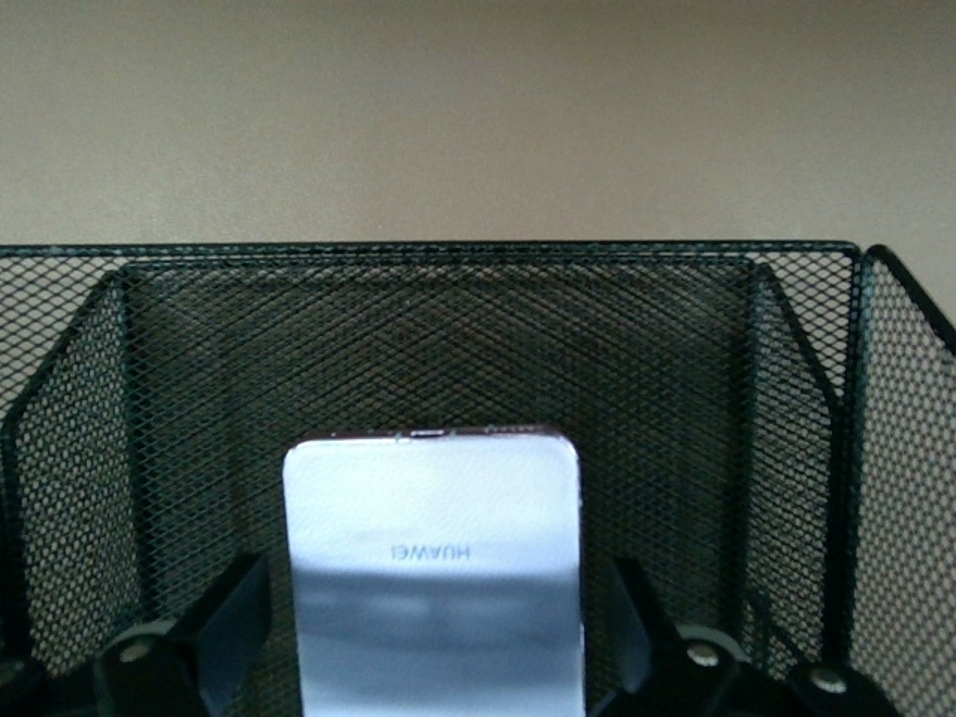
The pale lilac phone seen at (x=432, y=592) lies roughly 24 millimeters from the fingertips.
